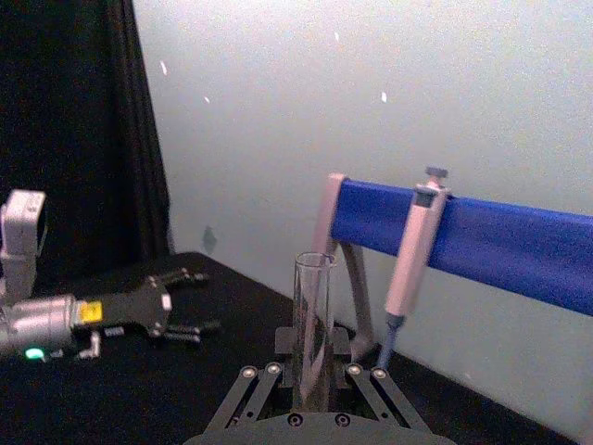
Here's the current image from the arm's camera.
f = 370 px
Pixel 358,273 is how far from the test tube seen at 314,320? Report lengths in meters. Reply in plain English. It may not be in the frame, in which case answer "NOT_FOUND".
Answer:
Just about 0.357 m.
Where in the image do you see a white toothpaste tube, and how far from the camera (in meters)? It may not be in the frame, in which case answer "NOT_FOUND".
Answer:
NOT_FOUND
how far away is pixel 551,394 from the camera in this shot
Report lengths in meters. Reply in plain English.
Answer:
I'd estimate 0.402 m.
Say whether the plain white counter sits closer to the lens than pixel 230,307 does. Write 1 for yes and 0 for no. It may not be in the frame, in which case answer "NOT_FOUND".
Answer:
NOT_FOUND
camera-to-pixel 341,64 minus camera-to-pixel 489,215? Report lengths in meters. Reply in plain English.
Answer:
Around 0.207 m, I think.
